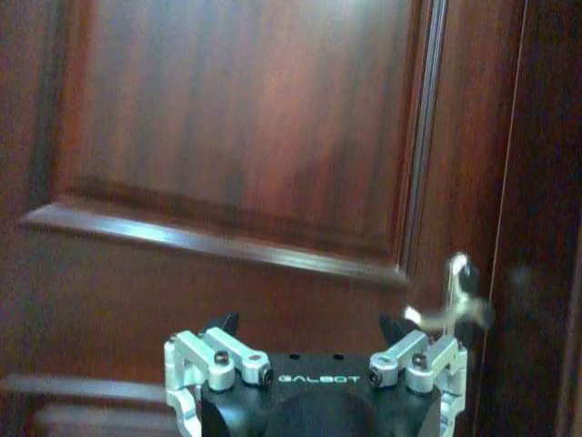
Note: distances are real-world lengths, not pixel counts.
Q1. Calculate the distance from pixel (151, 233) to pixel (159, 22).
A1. ~189 millimeters

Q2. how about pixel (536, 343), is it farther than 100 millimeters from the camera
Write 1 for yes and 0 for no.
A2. 1

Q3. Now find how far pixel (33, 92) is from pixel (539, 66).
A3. ~604 millimeters

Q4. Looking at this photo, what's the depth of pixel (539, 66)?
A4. ~371 millimeters

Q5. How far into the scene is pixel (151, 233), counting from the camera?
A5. ~349 millimeters

